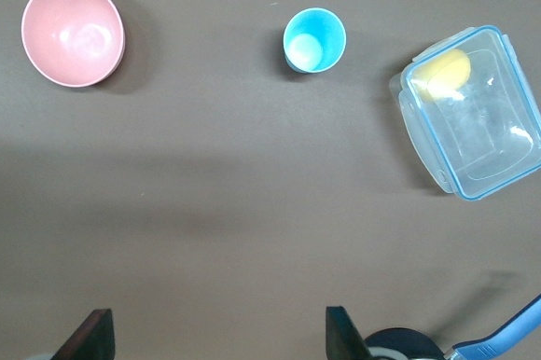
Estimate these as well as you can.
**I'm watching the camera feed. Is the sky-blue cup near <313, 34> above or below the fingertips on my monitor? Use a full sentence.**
The sky-blue cup near <313, 34> appears above the fingertips in the picture.

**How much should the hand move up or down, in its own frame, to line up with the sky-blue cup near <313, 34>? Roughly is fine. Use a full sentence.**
The up/down offset of the sky-blue cup near <313, 34> from the tool axis, in gripper coordinates, is 9 inches up.

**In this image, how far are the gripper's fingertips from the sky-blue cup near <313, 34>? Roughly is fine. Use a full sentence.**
The sky-blue cup near <313, 34> lies roughly 18 inches from the fingertips.

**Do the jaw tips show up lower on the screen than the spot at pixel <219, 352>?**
No.

